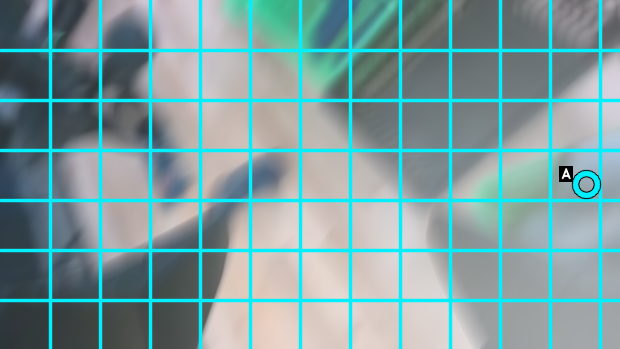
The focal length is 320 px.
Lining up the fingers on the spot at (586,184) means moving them 4.4 inches to the right and 0.1 inches up.
